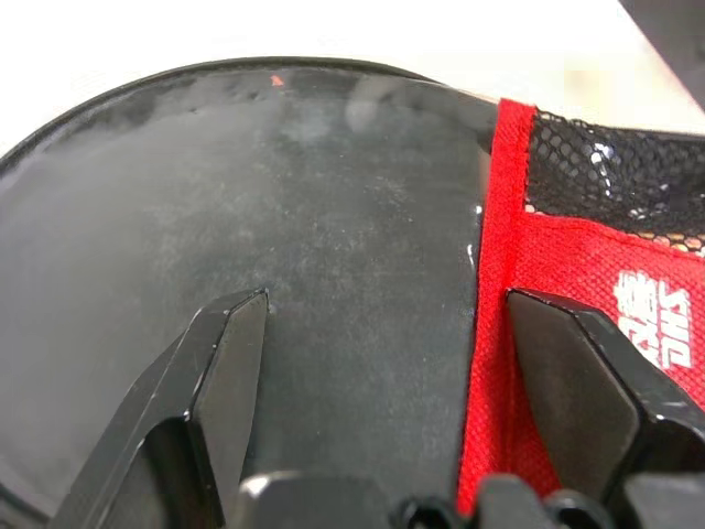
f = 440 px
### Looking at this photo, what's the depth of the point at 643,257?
Approx. 11 cm.

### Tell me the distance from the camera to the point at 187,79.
Approx. 16 cm.

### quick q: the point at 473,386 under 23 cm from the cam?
Yes.

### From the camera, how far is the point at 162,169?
Approx. 14 cm.

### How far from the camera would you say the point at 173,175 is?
Approx. 14 cm.

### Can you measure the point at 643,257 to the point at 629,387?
Approx. 6 cm.

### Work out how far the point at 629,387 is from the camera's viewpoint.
Approx. 7 cm.

